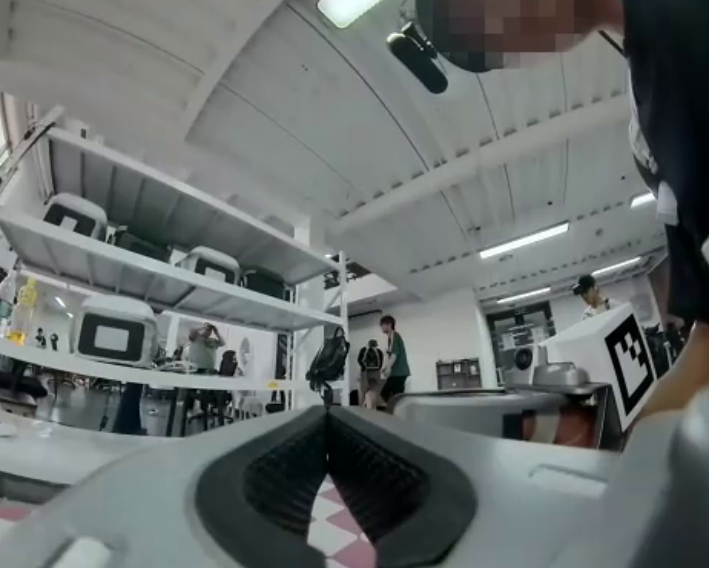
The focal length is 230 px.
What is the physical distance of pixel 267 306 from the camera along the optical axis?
1246 mm

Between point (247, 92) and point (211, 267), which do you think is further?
point (247, 92)

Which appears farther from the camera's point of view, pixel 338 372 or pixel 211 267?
pixel 338 372

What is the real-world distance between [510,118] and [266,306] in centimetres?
282.5

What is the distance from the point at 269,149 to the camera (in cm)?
208.9

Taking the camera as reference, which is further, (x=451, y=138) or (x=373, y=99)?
(x=451, y=138)

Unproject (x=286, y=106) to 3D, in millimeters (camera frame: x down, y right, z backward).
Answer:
(-1575, -557, -1708)

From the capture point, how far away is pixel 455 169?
7.822 ft

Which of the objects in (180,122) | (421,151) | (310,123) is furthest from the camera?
(421,151)

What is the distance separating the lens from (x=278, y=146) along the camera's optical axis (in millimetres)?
2074

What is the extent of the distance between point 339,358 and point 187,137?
7.819 ft

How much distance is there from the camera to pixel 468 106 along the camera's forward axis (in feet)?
5.920

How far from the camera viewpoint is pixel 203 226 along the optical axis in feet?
4.258

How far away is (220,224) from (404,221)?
8.933 feet

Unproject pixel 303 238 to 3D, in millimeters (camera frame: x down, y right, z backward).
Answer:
(-543, -602, -2669)

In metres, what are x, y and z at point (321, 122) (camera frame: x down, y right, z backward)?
(-1.521, -0.273, -1.914)

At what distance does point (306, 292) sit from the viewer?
2.339 metres

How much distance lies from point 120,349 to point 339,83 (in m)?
2.290

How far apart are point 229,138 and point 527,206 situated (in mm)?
3948

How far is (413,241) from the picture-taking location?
12.994 ft

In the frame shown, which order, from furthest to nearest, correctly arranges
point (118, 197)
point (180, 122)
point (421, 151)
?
point (421, 151), point (180, 122), point (118, 197)

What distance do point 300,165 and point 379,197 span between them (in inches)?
44.17

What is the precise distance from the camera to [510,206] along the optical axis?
304.7 centimetres
